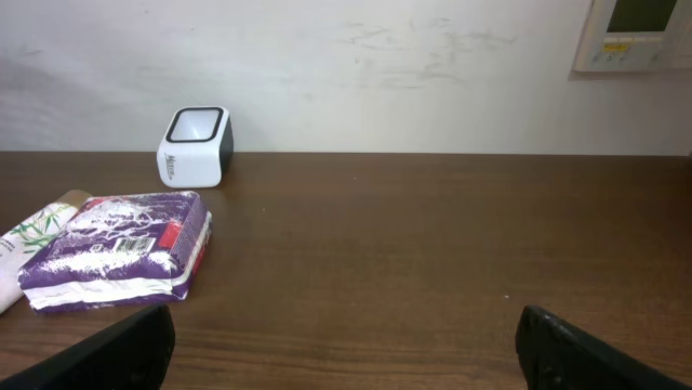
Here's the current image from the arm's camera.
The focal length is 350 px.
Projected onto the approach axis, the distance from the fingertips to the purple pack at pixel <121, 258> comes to 17.6 centimetres.
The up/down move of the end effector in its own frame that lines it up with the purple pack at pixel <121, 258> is 10.3 centimetres down.
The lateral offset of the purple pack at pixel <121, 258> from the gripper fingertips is 19.1 centimetres to the left.
